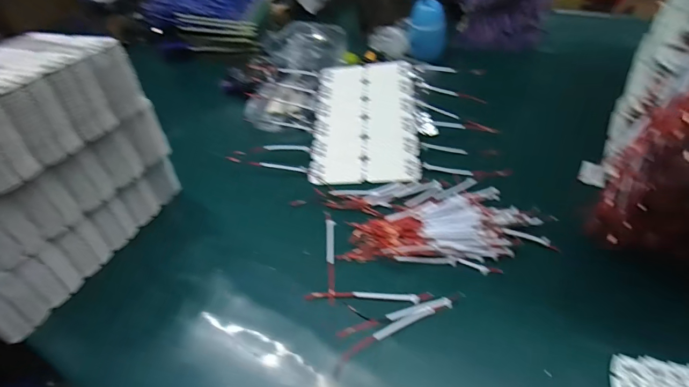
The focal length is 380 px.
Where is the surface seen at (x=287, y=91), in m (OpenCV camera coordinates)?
(-0.121, -0.215, 0.797)

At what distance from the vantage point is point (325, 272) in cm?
48.8

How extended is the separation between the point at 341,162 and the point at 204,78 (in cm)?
55.2

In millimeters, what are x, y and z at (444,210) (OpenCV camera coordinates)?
(138, 23, 522)

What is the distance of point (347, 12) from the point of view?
132.7 centimetres

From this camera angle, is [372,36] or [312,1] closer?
[372,36]

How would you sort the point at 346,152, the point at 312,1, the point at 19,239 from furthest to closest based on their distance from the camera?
1. the point at 312,1
2. the point at 346,152
3. the point at 19,239

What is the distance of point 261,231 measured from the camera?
21.89 inches

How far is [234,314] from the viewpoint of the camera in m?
0.458

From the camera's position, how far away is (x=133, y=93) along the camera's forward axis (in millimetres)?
482

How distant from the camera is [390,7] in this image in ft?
2.920

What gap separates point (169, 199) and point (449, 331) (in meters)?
0.474

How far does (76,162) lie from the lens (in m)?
0.454

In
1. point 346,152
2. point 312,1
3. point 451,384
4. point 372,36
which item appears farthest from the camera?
point 312,1

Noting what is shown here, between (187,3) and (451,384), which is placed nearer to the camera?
(451,384)

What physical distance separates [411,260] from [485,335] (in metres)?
0.119

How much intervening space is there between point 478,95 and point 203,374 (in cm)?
61.9

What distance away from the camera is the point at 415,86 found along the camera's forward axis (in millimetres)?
722

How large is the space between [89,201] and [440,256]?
0.458m

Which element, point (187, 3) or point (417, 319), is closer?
point (417, 319)

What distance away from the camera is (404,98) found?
701 millimetres

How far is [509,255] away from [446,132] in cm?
27.3

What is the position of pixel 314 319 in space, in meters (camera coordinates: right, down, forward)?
(-0.036, 0.148, 0.442)
